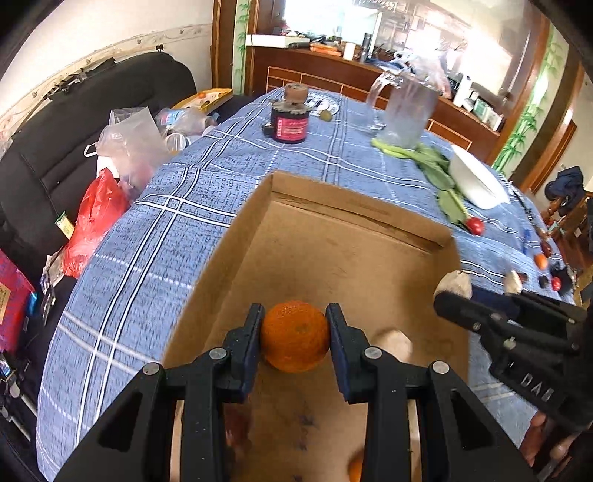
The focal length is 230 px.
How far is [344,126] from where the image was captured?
0.378 meters

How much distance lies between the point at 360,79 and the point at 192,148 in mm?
788

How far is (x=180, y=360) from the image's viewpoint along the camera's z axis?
0.121 m

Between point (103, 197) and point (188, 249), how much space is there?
0.460 metres

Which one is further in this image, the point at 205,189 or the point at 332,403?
the point at 205,189

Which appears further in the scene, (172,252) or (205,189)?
(205,189)

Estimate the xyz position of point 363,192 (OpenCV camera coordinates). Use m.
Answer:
(0.082, -0.070, 0.263)

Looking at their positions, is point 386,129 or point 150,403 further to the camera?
point 386,129

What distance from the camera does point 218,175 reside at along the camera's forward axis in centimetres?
24.3

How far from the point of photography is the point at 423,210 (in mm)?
253

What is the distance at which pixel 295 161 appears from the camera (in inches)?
11.13

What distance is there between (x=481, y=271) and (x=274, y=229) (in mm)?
272

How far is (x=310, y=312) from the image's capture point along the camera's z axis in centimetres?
10.5

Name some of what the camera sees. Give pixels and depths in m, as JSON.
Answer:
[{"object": "chunk", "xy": [454, 284], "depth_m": 0.129}, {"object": "shallow cardboard box", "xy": [356, 230], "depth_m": 0.230}, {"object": "orange tangerine", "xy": [295, 336], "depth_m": 0.095}]

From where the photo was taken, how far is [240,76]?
1.049 meters

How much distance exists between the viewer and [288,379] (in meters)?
0.142

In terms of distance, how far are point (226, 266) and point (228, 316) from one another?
0.038 m

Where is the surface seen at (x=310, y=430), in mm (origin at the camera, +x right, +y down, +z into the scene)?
(10, 125, 121)
